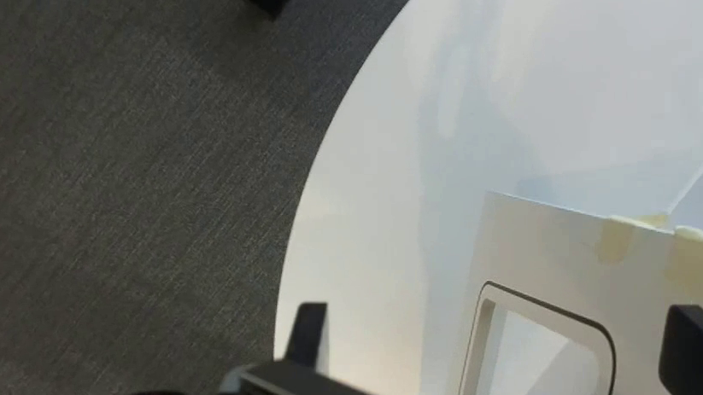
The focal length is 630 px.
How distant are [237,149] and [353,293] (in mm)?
762

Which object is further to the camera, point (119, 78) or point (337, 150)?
point (119, 78)

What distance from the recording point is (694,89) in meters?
0.514

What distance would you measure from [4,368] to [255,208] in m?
0.608

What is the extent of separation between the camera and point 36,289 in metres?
1.266

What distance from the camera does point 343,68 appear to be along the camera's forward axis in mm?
1225

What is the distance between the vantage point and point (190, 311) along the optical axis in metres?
1.271

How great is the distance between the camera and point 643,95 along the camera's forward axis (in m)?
0.515

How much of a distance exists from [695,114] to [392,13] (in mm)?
782

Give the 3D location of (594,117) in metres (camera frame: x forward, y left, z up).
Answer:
(0.517, -0.201, 0.066)

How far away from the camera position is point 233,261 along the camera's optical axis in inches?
49.67

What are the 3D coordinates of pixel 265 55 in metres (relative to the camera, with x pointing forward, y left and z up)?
(1.221, 0.163, 0.270)

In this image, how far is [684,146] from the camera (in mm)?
517

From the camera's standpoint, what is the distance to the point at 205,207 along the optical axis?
1250 millimetres

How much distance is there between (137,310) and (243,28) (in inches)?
23.43

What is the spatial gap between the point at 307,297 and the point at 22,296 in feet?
3.169

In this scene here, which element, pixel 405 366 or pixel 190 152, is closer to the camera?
pixel 405 366

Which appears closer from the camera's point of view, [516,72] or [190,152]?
[516,72]

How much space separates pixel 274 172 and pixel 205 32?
290mm

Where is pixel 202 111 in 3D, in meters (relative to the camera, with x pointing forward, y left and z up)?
(1.231, 0.285, 0.164)

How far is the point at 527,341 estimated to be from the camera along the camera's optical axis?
0.522 m
